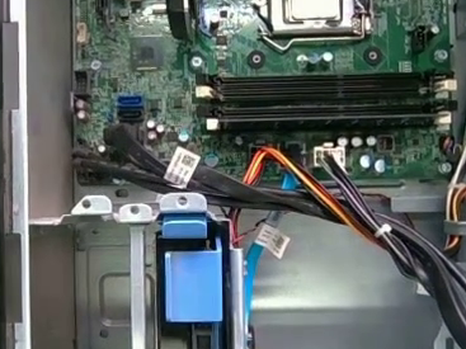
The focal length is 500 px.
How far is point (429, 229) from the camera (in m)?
0.33
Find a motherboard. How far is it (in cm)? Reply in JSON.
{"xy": [248, 19], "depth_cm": 32.8}
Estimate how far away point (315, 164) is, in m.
0.30
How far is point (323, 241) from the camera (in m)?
0.34
